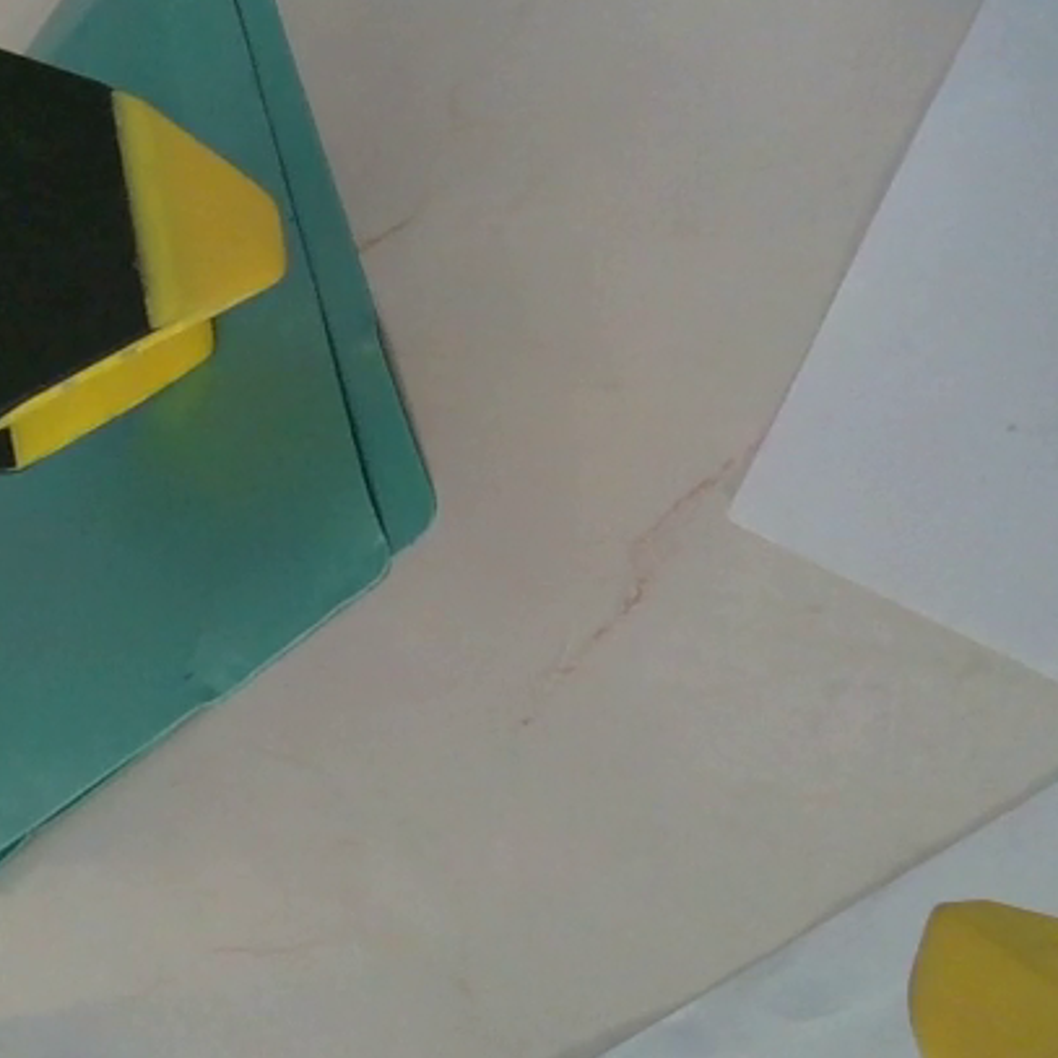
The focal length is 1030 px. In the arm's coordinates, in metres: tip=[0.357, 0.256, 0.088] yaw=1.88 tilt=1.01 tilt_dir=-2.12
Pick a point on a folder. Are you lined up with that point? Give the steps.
Folder: pixel (170, 529)
Where the gripper would land if lowered straight down: (781, 903)
Error right in the picture ≈ -0.168 m
Error up in the picture ≈ 0.088 m
Picture right, in the arm's axes = (cos(yaw), sin(yaw)) = (cos(1.88), sin(1.88)) = (-0.304, 0.953)
Picture up, in the arm's axes = (-sin(yaw), cos(yaw)) = (-0.953, -0.304)
Move = error right × picture right + error up × picture up = -0.168 × (-0.304, 0.953) + 0.088 × (-0.953, -0.304) = (-0.033, -0.187) m
Goal = tip + move = (0.357, 0.256) + (-0.033, -0.187) = (0.324, 0.069) m
Distance to move = √((-0.033)² + (-0.187)²) = 0.190 m
Lined up (within 0.02 m)? 0.190 ≥ 0.02, so no
